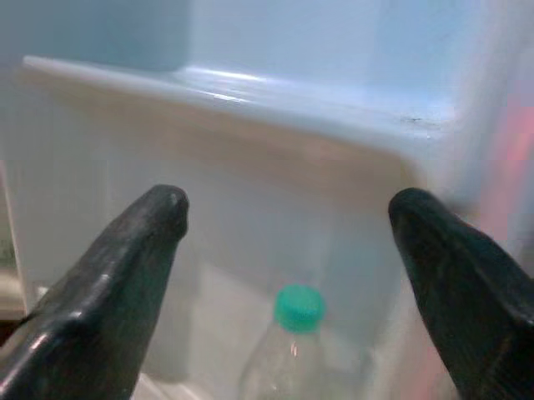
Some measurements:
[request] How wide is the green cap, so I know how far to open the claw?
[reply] 3.2 cm
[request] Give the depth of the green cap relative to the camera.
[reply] 20.8 cm
